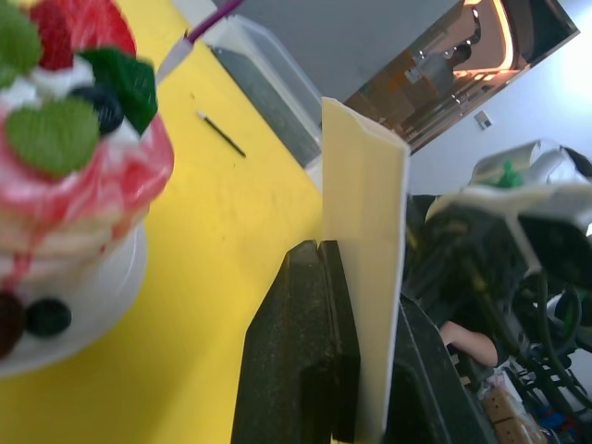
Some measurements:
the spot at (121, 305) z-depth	0.143 m
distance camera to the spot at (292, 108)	0.477 m
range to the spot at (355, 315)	0.062 m
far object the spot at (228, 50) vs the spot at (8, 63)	the spot at (228, 50)
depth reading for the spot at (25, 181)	0.083 m
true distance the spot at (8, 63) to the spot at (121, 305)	0.091 m
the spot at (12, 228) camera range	0.089 m
